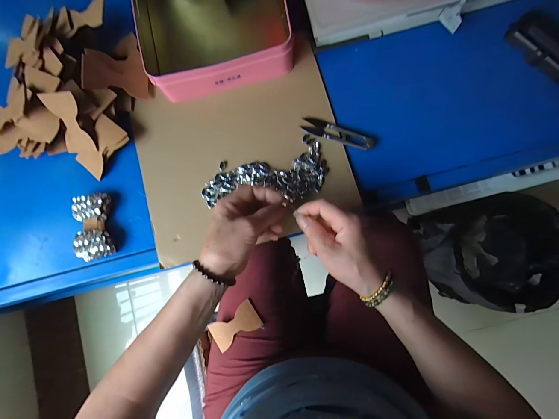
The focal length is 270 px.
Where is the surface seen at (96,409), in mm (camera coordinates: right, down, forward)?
(-169, 185, 251)

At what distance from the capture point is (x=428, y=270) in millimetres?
859

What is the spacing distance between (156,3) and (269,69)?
262 millimetres

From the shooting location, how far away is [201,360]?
503 millimetres

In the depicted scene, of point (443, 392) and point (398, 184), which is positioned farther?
point (398, 184)

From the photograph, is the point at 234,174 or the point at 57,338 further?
the point at 57,338

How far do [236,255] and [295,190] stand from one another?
0.439 ft

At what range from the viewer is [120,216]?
39.8cm

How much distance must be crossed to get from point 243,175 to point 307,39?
0.734 feet

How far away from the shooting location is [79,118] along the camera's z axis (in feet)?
1.256

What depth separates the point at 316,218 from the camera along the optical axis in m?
0.327

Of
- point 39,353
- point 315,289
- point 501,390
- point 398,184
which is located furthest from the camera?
point 39,353

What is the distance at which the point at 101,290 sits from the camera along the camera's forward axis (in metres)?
1.015

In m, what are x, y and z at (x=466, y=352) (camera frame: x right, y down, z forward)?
(0.195, 0.148, 0.283)

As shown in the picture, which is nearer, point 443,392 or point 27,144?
point 443,392

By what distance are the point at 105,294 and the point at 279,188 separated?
0.970 m

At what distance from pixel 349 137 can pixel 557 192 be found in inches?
39.02

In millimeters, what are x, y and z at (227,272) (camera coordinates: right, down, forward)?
(-54, 65, 281)

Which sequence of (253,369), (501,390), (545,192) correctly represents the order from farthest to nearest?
(545,192)
(253,369)
(501,390)

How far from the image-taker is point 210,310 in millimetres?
289

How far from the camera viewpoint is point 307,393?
327 mm

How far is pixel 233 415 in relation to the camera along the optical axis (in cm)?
35.6

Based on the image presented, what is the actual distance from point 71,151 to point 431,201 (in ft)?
2.725
